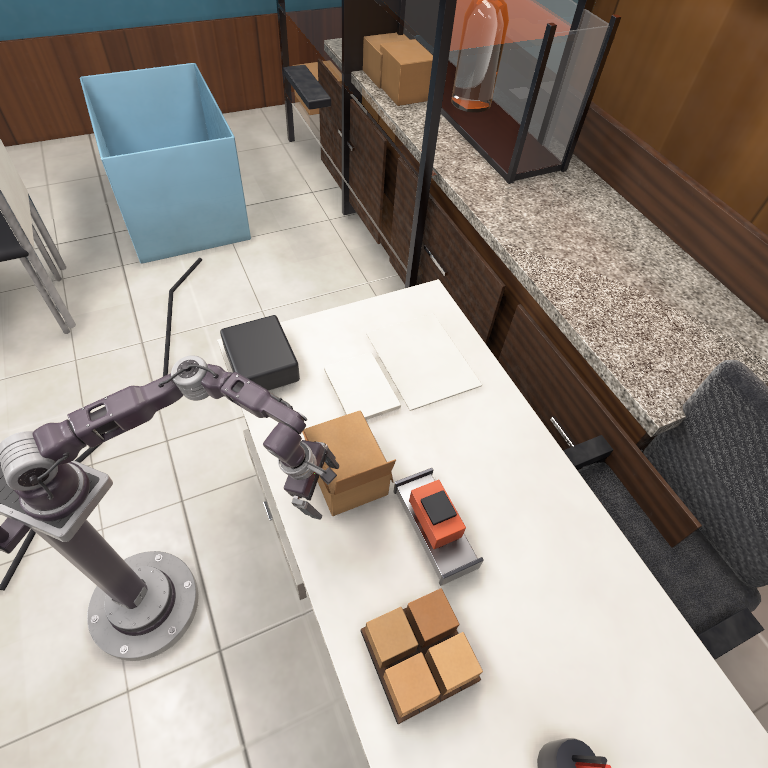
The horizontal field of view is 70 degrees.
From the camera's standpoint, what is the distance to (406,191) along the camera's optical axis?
2503 millimetres

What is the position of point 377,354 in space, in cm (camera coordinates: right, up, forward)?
(-2.1, 9.4, 174.6)

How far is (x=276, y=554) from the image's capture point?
2085 millimetres

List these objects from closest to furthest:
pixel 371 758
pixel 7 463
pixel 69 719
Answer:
pixel 7 463
pixel 371 758
pixel 69 719

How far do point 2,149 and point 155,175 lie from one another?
2.009 ft

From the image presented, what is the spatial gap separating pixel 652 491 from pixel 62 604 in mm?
1997

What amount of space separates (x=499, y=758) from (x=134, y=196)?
8.983 feet

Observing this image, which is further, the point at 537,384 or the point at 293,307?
the point at 293,307

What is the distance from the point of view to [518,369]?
207.3 cm

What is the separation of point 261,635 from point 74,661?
61.2 centimetres

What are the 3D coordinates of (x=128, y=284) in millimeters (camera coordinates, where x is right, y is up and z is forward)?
(-1352, 526, 2903)

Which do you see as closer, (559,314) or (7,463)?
(7,463)

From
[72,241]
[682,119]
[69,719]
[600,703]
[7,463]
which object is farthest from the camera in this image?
[72,241]

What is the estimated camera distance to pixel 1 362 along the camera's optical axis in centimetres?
254.8

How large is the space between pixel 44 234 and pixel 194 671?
215.6 cm

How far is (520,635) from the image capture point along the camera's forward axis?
1.262 metres

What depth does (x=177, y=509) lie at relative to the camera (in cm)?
216.9

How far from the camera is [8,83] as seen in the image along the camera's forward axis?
3.349 meters

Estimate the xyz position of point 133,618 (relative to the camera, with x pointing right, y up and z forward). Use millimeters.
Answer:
(-830, -777, 1817)

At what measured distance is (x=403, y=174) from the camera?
2.479 metres

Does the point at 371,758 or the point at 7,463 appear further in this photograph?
the point at 371,758

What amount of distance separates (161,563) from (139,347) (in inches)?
44.14

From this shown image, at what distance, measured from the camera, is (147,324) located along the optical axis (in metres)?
2.742
